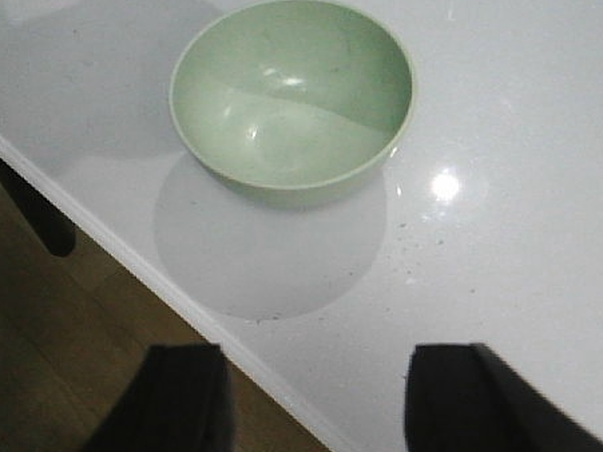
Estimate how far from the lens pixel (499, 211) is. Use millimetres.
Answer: Looks like 381 mm.
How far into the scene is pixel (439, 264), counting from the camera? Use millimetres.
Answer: Close to 366 mm.
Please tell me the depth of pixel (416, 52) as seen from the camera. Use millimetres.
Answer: It's about 442 mm away.
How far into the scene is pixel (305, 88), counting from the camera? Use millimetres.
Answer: Roughly 409 mm from the viewpoint.
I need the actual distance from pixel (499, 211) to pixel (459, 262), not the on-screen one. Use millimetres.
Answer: Looks like 42 mm.
